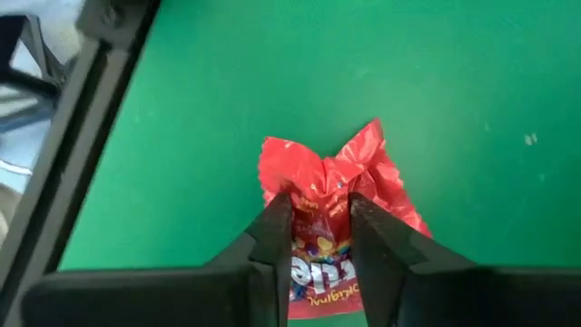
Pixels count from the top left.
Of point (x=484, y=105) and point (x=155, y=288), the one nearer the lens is point (x=155, y=288).
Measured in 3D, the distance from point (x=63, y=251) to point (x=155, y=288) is 10.9 cm.
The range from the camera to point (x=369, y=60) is 11.3 cm.
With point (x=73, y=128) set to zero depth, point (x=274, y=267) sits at -5.6 cm.
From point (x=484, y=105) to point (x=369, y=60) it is 4.7 cm.
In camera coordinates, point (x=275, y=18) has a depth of 11.5 cm.
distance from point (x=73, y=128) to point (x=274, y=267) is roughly 10.5 cm
